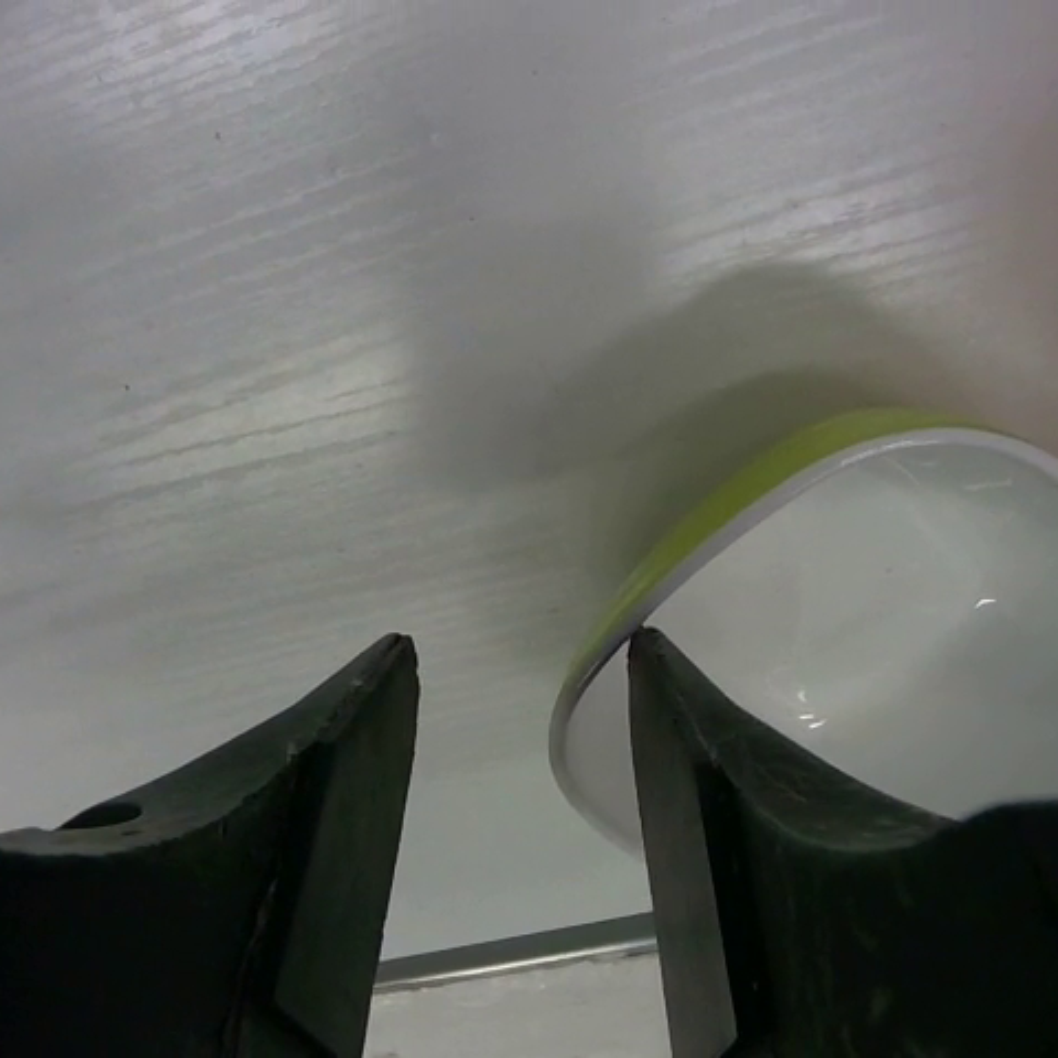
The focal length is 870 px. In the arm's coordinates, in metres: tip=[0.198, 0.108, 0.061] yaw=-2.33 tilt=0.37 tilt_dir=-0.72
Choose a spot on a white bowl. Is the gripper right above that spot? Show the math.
White bowl: at (937, 607)
Spot straight below the gripper: (530, 548)
Gap right in the picture ≈ 0.086 m
Gap up in the picture ≈ -0.015 m
Picture right, in the arm's axes = (cos(yaw), sin(yaw)) = (cos(-2.33), sin(-2.33)) = (-0.688, -0.725)
Picture up, in the arm's axes = (-sin(yaw), cos(yaw)) = (0.725, -0.688)
Move = gap right × picture right + gap up × picture up = 0.086 × (-0.688, -0.725) + (-0.015) × (0.725, -0.688) = (-0.070, -0.052) m
Target = tip + move = (0.198, 0.108) + (-0.070, -0.052) = (0.128, 0.056) m
Distance to move = √((-0.070)² + (-0.052)²) = 0.087 m
Lined up (within 0.02 m)? 0.087 ≥ 0.02, so no
